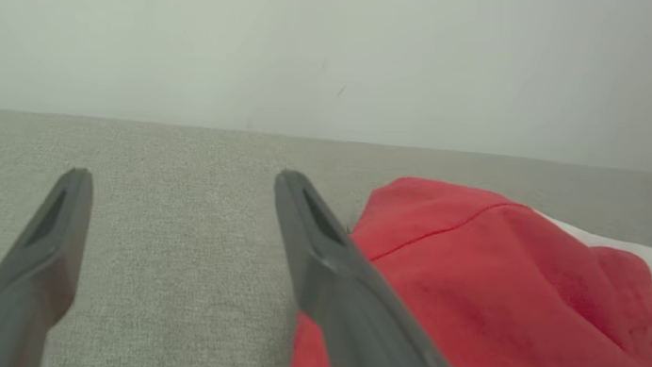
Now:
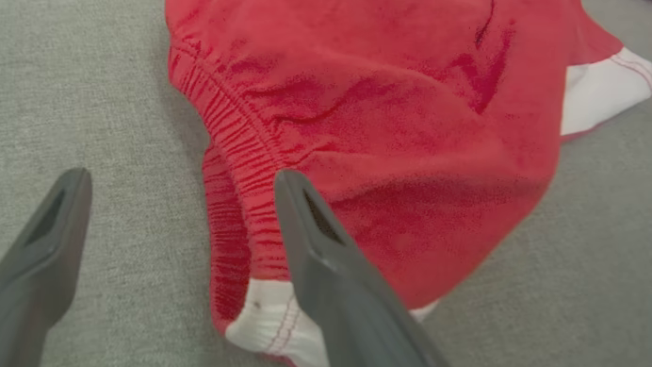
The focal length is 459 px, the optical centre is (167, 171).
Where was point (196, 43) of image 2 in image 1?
hidden
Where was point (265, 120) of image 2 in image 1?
out of view
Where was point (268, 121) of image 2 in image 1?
out of view
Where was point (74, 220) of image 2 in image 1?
on the gripper
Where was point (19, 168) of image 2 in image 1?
out of view
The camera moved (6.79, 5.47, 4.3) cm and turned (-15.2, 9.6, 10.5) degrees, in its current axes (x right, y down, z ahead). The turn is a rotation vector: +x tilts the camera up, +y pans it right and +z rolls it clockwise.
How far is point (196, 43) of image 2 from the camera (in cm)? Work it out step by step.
Same point in image 1: hidden, so can't triangulate
Depth by eye ≈ 17.8 cm
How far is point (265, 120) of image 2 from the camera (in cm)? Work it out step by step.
Same point in image 1: out of view, so can't triangulate
Depth by eye ≈ 15.4 cm
